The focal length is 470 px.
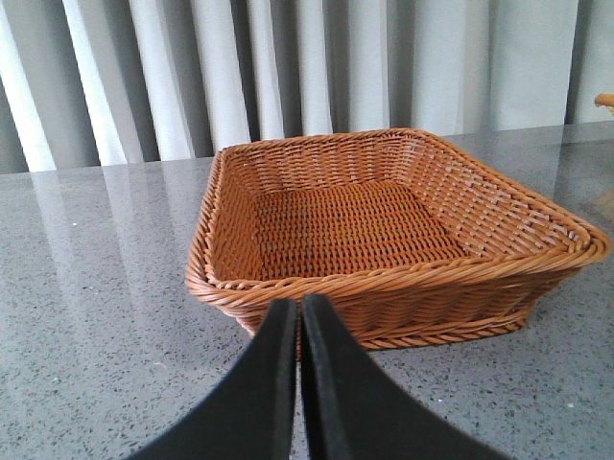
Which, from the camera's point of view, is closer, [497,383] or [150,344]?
[497,383]

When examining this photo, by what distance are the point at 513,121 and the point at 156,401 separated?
721 mm

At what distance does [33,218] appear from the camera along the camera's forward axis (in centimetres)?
54.8

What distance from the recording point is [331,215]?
46.8 cm

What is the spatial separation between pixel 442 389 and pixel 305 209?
0.854 feet

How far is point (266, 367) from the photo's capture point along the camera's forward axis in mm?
80

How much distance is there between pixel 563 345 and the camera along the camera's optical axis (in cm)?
28.6

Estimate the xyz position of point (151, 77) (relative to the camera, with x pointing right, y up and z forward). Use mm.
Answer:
(-233, 196, 705)

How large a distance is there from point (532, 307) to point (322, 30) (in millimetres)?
530

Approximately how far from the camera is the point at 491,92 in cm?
78.1

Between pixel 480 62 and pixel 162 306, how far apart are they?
0.618 meters

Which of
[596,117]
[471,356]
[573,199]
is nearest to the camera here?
[471,356]

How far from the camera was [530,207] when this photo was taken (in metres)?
0.332

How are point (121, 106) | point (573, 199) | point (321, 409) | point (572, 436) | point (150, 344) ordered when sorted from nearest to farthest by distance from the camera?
1. point (321, 409)
2. point (572, 436)
3. point (150, 344)
4. point (573, 199)
5. point (121, 106)

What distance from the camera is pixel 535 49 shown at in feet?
2.389

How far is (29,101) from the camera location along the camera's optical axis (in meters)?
0.689

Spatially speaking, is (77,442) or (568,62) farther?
(568,62)

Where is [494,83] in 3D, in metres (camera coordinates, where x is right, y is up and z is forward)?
(0.305, 0.204, 0.773)

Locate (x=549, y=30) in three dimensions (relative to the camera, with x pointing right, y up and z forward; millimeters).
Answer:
(362, 268, 711)

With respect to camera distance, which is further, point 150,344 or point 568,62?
point 568,62

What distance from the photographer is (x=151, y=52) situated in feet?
2.257

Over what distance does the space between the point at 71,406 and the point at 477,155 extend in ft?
1.887

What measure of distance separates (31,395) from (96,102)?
0.532 m
